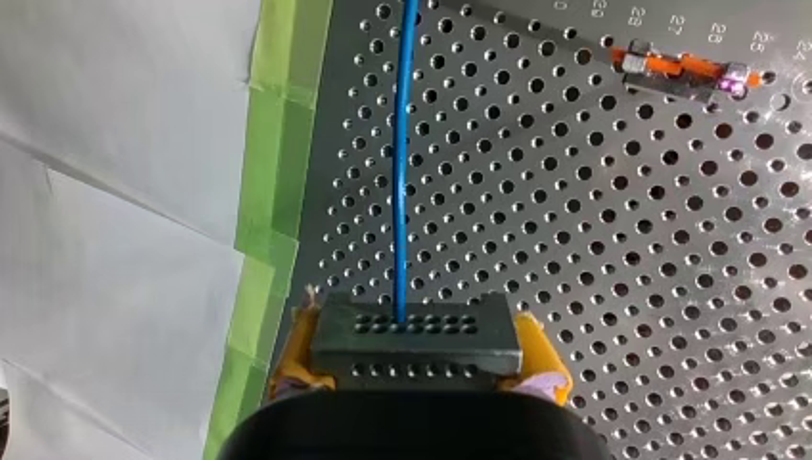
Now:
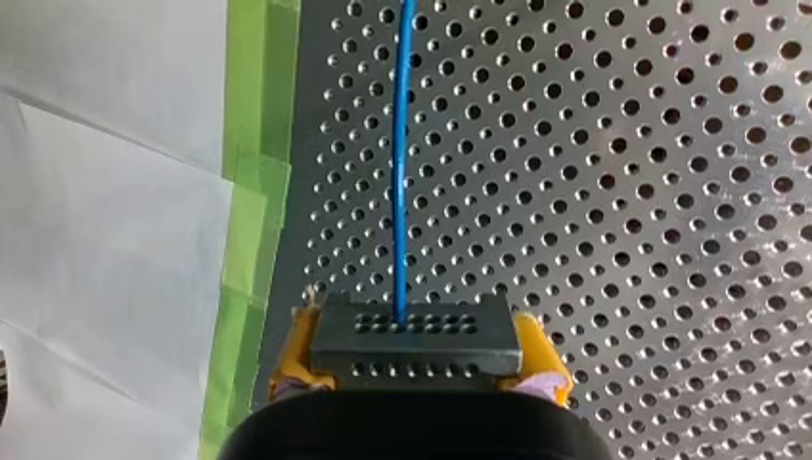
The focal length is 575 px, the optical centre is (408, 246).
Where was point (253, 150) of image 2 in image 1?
[265, 226]
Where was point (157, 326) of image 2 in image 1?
[162, 379]
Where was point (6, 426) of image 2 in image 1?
[7, 458]
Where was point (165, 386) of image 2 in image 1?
[166, 435]
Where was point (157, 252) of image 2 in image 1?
[168, 310]
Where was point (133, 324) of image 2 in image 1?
[138, 376]
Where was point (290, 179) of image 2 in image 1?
[297, 254]
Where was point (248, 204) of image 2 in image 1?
[257, 273]
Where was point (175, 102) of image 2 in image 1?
[194, 179]
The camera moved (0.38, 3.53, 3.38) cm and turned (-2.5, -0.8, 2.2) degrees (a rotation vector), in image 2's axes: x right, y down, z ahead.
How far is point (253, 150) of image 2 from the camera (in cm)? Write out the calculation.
In image 1: (265, 226)
Lens distortion: small
With the camera's turn undone = (265, 226) rotated by (2.5, 0.8, -2.2) degrees = (272, 206)
Disparity in y = 206 − 150 = 56 px
Pixels from centre = 206 − 246 = -40 px
Depth = (focal length × move down − pixels from centre × move ahead) ÷ disparity = (575 × 3.53 − (-40) × 3.38) ÷ 56 = (2029.75 − (-135.2)) ÷ 56 = 2164.95 ÷ 56 = 38.7 cm
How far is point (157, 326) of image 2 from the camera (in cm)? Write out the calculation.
In image 1: (162, 379)
Lens distortion: small
With the camera's turn undone = (162, 379) rotated by (2.5, 0.8, -2.2) degrees = (178, 361)
Disparity in y = 361 − 326 = 35 px
Pixels from centre = 361 − 246 = 115 px
Depth = (focal length × move down − pixels from centre × move ahead) ÷ disparity = (575 × 3.53 − 115 × 3.38) ÷ 35 = (2029.75 − 388.7) ÷ 35 = 1641.05 ÷ 35 = 46.9 cm
